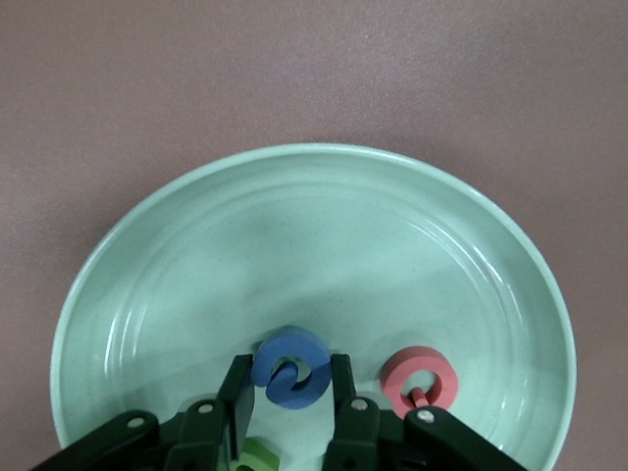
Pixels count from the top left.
Point x=527, y=108 is how far from point x=404, y=347 in cm? Digits only.
=> 10.9
What's the as-the-crow-flies distance from point x=98, y=385 to point x=22, y=442 in cm? Digits only.
=> 6.2
Can the camera see the blue letter right now?
=> Yes.
